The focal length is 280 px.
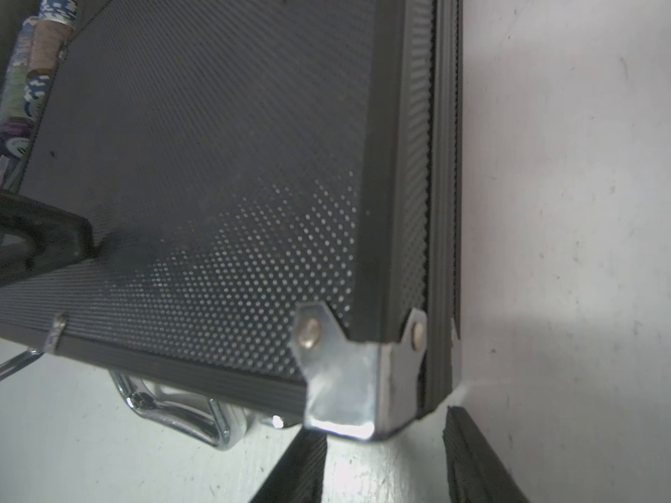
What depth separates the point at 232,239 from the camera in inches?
3.12

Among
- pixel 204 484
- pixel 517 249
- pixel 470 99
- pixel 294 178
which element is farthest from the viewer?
pixel 204 484

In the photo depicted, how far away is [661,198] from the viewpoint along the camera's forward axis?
7.7 centimetres

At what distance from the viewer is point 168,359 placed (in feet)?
0.284

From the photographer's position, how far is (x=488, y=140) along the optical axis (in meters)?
0.109

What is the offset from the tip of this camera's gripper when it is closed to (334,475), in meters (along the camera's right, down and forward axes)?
(-0.010, 0.029, 0.016)

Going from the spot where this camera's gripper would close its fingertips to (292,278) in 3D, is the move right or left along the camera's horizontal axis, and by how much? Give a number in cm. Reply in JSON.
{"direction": "left", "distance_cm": 2.0}

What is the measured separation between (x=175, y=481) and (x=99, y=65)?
222 mm

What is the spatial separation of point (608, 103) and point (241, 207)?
12.6 centimetres

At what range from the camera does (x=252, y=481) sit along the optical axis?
0.130 meters

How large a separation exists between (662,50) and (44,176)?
0.306 metres

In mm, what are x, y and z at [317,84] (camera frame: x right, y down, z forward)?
(-4, -39, 74)

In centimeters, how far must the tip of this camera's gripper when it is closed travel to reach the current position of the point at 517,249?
7.7

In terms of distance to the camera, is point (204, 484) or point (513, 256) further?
point (204, 484)

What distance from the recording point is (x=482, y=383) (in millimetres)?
90

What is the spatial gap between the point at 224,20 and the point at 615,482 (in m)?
0.184

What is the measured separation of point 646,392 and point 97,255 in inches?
7.78

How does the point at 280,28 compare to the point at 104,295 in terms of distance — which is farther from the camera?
the point at 104,295

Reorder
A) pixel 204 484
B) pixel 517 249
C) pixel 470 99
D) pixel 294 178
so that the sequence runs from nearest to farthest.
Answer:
pixel 294 178 < pixel 517 249 < pixel 470 99 < pixel 204 484

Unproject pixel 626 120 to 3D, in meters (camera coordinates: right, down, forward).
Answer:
(0.098, -0.041, 0.086)

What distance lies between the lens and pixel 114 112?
0.504ft

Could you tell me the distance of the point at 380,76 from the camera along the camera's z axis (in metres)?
0.064

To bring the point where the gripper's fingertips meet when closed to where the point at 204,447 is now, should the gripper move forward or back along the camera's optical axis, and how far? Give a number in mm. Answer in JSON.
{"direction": "forward", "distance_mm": 58}

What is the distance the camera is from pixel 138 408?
0.553 ft

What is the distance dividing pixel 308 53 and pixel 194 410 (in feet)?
0.515

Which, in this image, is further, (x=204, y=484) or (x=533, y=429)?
(x=204, y=484)

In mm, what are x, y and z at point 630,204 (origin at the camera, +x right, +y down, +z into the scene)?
(93, -14, 80)
